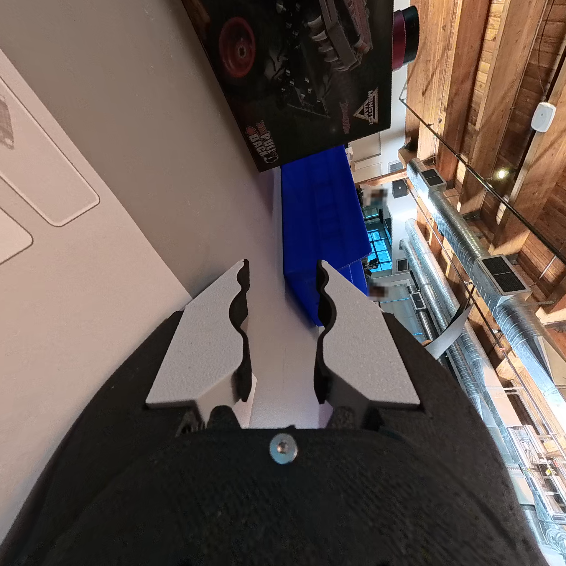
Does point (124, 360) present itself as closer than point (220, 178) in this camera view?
Yes

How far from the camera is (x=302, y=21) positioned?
17.3 centimetres

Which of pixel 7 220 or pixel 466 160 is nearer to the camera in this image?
pixel 7 220

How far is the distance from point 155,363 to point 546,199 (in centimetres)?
470.0

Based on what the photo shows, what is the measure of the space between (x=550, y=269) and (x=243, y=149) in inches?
186.34

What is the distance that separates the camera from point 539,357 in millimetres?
2558

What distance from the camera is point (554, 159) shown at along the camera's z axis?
272.1 cm

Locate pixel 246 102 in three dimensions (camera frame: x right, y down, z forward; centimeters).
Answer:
(-3.3, -16.3, 21.5)

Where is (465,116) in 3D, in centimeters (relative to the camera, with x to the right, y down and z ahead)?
(343.2, -312.2, 445.5)

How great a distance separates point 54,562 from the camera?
0.037 meters

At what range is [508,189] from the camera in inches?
143.43

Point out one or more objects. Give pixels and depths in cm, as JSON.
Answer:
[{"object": "pale table", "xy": [138, 122], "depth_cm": 10.4}, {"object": "dark lego box", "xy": [306, 70], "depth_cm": 19.6}, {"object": "blue bin", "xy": [318, 220], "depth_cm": 30.1}]

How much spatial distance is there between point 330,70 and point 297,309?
0.249 m

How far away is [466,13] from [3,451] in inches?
236.64

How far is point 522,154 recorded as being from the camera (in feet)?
10.970

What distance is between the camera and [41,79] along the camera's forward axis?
0.069m

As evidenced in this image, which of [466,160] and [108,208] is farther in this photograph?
[466,160]

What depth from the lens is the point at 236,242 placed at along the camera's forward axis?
0.588 feet
